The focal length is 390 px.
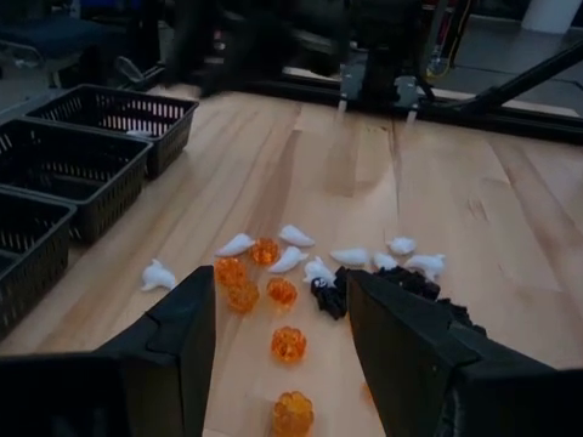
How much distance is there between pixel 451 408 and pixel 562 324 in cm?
29.8

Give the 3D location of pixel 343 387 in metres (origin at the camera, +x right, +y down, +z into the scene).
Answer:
(0.030, 0.102, 0.237)

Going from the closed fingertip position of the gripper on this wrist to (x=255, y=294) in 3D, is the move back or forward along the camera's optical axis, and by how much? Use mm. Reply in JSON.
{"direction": "forward", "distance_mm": 172}

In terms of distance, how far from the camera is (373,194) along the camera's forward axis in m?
0.42

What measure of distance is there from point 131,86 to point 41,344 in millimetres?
431

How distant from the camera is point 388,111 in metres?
0.62

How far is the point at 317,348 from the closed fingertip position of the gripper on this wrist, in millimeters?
161

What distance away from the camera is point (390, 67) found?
0.59m

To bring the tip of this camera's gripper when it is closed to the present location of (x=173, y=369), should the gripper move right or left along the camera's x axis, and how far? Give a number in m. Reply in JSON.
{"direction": "left", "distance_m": 0.021}

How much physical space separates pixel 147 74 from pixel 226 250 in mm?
420

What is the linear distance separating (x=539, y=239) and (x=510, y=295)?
102mm

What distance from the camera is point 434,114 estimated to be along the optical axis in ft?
1.99

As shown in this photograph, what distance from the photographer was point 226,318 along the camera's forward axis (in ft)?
0.88

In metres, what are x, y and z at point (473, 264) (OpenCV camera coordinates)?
(0.155, 0.039, 0.348)

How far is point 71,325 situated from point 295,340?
0.15 m

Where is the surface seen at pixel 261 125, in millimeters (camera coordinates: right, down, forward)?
(-42, -127, 539)

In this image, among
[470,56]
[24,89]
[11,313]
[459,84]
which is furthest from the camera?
[470,56]

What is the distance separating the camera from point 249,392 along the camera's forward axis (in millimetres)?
226

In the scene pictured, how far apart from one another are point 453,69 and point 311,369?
12.510 feet

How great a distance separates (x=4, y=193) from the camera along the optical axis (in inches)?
10.50

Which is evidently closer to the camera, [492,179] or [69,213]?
[69,213]

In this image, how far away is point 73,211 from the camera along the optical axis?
0.860ft

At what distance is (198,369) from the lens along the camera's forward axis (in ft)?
0.26

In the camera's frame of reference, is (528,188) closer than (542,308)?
No

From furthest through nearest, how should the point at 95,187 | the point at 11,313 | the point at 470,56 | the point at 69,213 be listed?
the point at 470,56 > the point at 95,187 > the point at 69,213 > the point at 11,313

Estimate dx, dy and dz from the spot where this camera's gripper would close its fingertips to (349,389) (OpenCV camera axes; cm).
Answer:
(3.2, 8.2, 12.7)

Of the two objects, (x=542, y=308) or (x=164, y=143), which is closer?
(x=542, y=308)
